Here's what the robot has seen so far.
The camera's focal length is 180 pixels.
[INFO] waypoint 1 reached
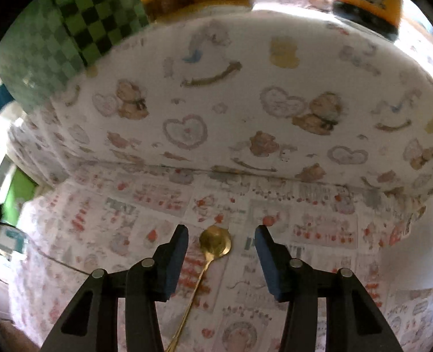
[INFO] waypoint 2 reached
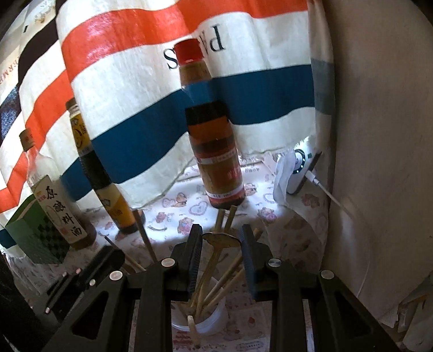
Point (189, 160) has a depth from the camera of 263 millimetres.
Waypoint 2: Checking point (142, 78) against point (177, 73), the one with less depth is point (142, 78).
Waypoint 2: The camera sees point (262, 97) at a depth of 189 millimetres.
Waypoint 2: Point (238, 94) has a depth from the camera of 191 millimetres.
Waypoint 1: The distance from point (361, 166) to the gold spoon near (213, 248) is 150 millimetres.
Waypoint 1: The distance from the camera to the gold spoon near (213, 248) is 139 millimetres.
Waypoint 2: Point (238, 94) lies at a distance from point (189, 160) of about 123 millimetres.
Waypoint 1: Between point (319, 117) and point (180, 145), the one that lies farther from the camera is point (180, 145).
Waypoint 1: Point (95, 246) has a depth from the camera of 159 millimetres.
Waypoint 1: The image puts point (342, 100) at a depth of 77 millimetres.
